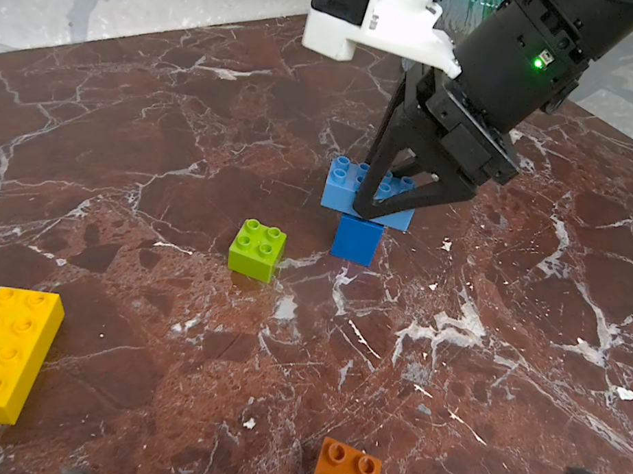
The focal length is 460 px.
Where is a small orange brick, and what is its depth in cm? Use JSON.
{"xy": [348, 472], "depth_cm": 23.3}
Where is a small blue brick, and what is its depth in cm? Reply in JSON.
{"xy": [348, 173], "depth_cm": 33.1}
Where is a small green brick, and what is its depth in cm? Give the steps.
Location: (260, 242)
Edge pixels: (246, 275), (265, 226)
Span in the image = sqrt((265 - 246)^2 + (275 - 226)^2) = 53 px
Actual span: about 3.5 cm
Depth = focal length * actual span / span in the image = 460 * 3.5 / 53 = 30.4 cm
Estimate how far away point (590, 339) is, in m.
0.356
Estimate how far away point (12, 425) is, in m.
0.232
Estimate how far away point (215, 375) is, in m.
0.272
